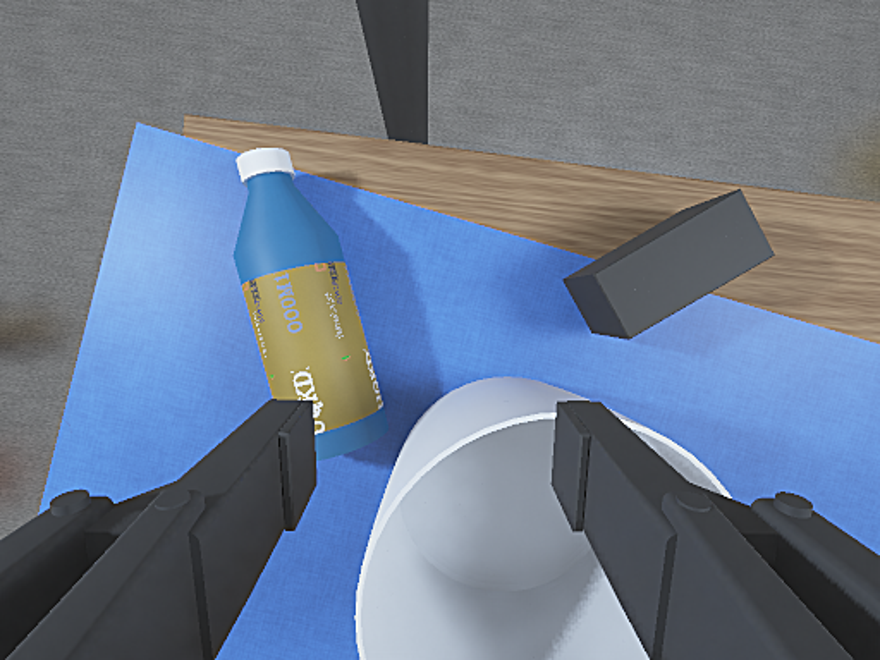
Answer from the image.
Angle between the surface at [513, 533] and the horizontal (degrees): 0 degrees
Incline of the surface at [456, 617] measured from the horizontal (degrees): 86 degrees
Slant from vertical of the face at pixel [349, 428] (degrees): 63 degrees
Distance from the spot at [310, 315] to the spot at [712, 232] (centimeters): 22.4 centimeters
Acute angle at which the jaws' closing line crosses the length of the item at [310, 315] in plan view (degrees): 75 degrees
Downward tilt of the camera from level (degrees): 86 degrees
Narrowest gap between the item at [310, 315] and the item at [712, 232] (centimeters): 13.4 centimeters
